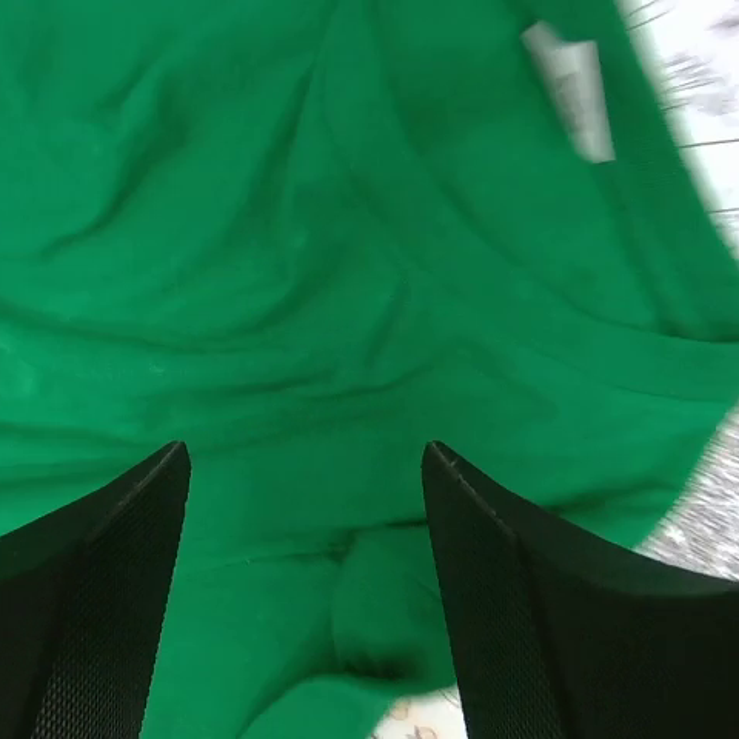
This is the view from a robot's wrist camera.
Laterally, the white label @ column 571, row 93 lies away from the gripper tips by 7.8 cm right.
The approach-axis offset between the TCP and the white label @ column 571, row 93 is 9.5 cm.
